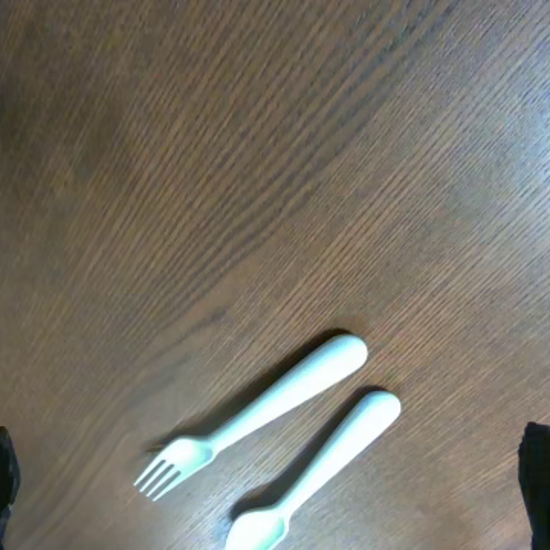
**distance from fingertips to the white fork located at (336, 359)? Spell it out.**
Sixteen centimetres

